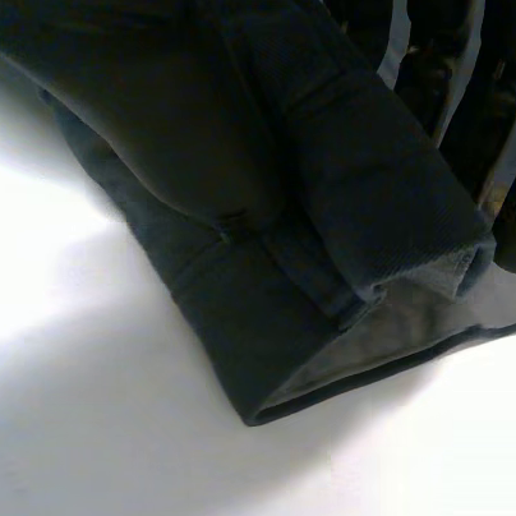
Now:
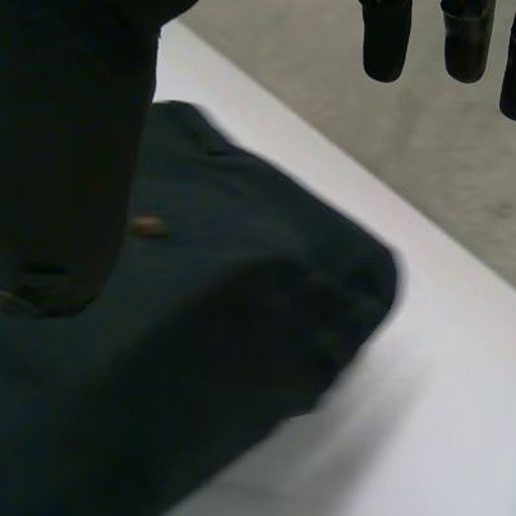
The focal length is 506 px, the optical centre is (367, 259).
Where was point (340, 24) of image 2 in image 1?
out of view
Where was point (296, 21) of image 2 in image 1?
out of view
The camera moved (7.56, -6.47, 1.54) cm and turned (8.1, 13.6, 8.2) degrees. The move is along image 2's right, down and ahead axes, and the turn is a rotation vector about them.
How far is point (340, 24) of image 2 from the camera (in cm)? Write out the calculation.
In image 1: out of view, so can't triangulate
Depth by eye: about 68.8 cm
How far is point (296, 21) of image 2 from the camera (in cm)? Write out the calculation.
In image 1: out of view, so can't triangulate
Depth by eye: about 71.3 cm
